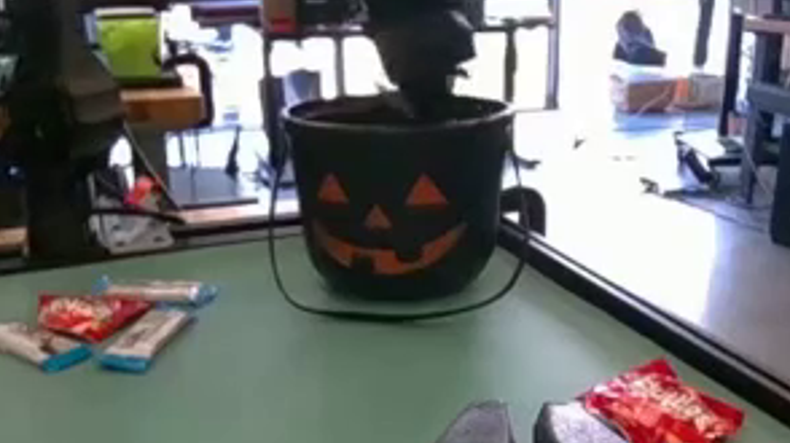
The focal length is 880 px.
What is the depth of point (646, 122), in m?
4.535
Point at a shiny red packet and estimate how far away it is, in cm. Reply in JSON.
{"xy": [656, 409], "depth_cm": 43.8}
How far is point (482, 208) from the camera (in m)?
0.592
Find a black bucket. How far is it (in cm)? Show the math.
Position in the image: (399, 178)
Endpoints: (299, 198), (498, 198)
Size in pixels = 498 - 299 = 199 px
True size: about 13.7 cm
Distance = focal length * true size / size in pixels = 880 * 13.7 / 199 = 60.6 cm
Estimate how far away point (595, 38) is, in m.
4.354
